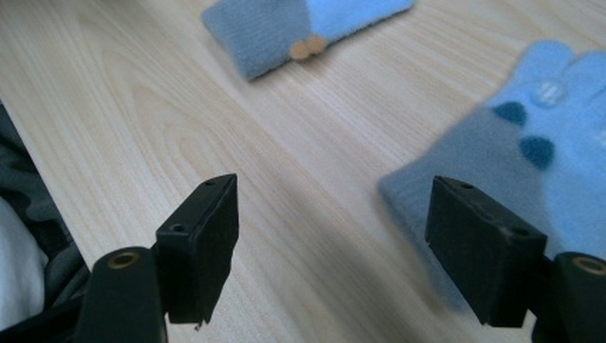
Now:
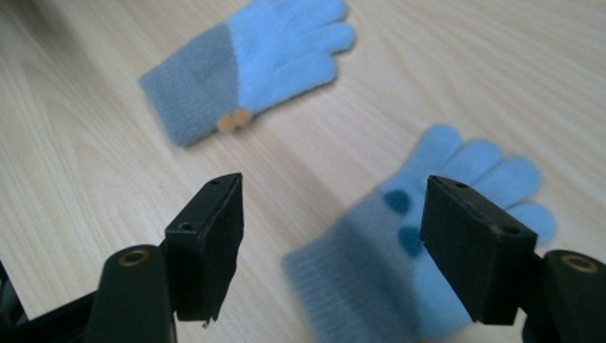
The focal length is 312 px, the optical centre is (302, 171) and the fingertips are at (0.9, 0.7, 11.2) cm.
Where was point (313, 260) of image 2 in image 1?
[421, 177]
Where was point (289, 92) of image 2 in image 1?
[365, 19]
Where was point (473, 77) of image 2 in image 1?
out of view
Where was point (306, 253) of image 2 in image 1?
[410, 171]
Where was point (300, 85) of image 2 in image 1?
[377, 11]
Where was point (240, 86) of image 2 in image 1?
[311, 14]
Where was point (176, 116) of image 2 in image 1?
[245, 43]
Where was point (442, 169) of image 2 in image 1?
[559, 80]
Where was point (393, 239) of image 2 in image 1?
[514, 151]
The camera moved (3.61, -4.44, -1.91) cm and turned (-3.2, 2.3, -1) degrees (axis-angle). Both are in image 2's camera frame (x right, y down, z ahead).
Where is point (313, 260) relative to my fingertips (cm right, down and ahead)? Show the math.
Same point in image 1: (421, 177)
Lens distortion: small
With the camera's turn undone = (421, 177) rotated by (3.2, -2.3, 1) degrees = (407, 162)
Disparity in y = 162 - 260 = -98 px
Pixels from centre = 162 - 171 = -9 px
Depth = (focal length × move down - pixels from centre × move ahead) / disparity = (312 × (-4.44) - (-9) × (-1.91)) / (-98) = (-1385.28 - 17.19) / (-98) = -1402.47 / (-98) = 14.3 cm
Right of the camera = (x - centre x) × depth / focal length = (313 - 302) × 14.3 / 312 = 0.5 cm
Down from the camera = (y - centre y) × depth / focal length = (260 - 171) × 14.3 / 312 = 4.1 cm
From the fingertips = (right, down, depth) - fingertips = (0.5, 4.1, 14.3) - (0.9, 0.7, 11.2) = (-0.4, 3.4, 3.1) cm
Between the fingers? no
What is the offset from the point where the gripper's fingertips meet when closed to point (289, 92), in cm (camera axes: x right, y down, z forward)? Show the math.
Same point in image 1: (365, 19)
Lens distortion: small
With the camera's turn undone = (365, 19) rotated by (3.2, -2.3, 1) degrees = (357, -1)
Disparity in y = -1 - 92 = -93 px
Pixels from centre = -1 - 171 = -172 px
Depth = (focal length × move down - pixels from centre × move ahead) / disparity = (312 × (-4.44) - (-172) × (-1.91)) / (-93) = (-1385.28 - 328.52) / (-93) = -1713.8 / (-93) = 18.4 cm
Right of the camera = (x - centre x) × depth / focal length = (289 - 302) × 18.4 / 312 = -0.8 cm
Down from the camera = (y - centre y) × depth / focal length = (92 - 171) × 18.4 / 312 = -4.7 cm
From the fingertips = (right, down, depth) - fingertips = (-0.8, -4.7, 18.4) - (0.9, 0.7, 11.2) = (-1.7, -5.4, 7.2) cm
Between the fingers? no
